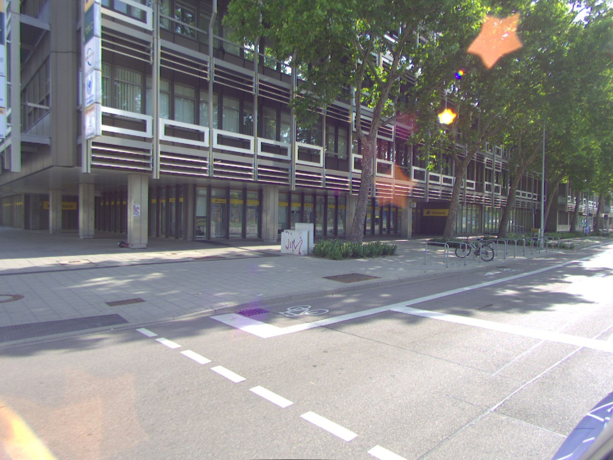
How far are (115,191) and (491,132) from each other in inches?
1022

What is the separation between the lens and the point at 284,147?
21139 mm

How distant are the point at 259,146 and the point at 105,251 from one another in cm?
826

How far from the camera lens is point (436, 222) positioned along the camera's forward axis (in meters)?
37.9

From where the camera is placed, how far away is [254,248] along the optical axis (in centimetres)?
1753

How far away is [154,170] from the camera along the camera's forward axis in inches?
577

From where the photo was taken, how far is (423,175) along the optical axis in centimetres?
3229

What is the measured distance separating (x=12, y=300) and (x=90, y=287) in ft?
4.85

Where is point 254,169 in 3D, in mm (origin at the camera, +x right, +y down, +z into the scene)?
(-2517, -2838, 18306)

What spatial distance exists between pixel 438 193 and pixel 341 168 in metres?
11.4

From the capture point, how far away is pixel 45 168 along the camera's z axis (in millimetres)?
14627

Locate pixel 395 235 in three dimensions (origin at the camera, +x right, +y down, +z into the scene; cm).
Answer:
(732, 44, 3175)

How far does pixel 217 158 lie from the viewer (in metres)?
18.0

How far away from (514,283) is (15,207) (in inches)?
1638

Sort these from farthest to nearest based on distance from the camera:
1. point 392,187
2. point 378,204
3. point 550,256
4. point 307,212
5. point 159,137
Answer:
point 378,204 → point 307,212 → point 392,187 → point 550,256 → point 159,137

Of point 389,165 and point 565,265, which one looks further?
point 389,165

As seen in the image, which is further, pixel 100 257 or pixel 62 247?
pixel 62 247

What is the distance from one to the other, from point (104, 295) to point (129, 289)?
67 cm

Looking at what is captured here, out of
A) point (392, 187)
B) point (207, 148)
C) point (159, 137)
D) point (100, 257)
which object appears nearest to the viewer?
point (100, 257)

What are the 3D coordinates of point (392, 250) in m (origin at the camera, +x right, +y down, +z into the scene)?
(3.92, 0.90, 17.51)

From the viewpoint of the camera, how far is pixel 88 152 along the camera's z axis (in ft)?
42.9

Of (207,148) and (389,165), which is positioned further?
(389,165)

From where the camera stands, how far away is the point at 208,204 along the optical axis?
83.8 ft
